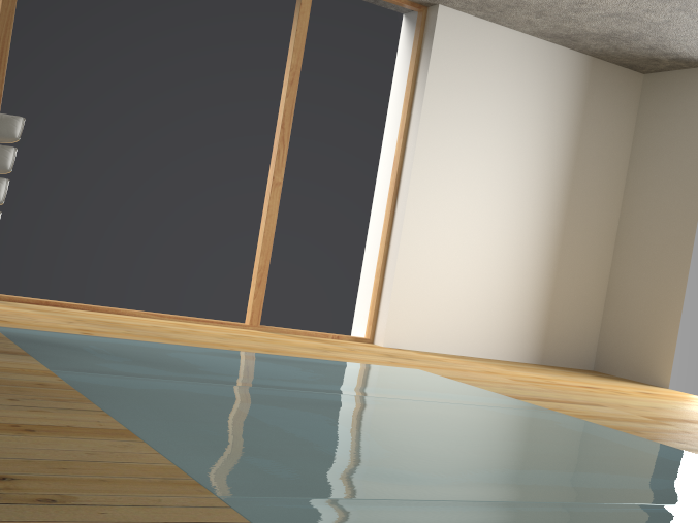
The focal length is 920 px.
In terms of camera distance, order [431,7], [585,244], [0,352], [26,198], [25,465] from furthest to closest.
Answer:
1. [585,244]
2. [431,7]
3. [26,198]
4. [0,352]
5. [25,465]

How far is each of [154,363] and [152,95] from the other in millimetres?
2467

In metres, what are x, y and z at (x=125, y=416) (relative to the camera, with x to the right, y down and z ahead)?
(-0.63, 0.44, 2.54)

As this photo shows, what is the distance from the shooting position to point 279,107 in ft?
20.1

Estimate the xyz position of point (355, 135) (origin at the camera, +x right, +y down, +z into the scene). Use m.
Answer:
(0.04, -0.88, 6.45)

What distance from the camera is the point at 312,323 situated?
251 inches

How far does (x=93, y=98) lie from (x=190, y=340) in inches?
67.2

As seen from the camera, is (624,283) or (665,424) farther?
(624,283)

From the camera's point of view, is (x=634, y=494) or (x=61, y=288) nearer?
(x=634, y=494)

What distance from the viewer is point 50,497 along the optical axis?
1.67m

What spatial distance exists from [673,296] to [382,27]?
2.99 meters

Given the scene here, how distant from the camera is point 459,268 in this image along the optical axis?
6842 mm

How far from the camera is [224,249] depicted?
5.99 meters

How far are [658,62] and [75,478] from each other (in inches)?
255

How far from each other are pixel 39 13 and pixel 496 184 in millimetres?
3471

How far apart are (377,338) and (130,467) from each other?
466 cm

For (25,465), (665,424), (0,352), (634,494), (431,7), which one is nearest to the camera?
(25,465)

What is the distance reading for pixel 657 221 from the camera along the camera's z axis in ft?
24.1

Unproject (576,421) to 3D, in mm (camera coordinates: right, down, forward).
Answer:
(1010, 714, 4152)

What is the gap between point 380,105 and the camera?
6.54m

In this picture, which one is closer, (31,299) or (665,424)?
(665,424)

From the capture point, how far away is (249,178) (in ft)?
19.8

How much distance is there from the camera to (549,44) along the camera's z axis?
7123 millimetres
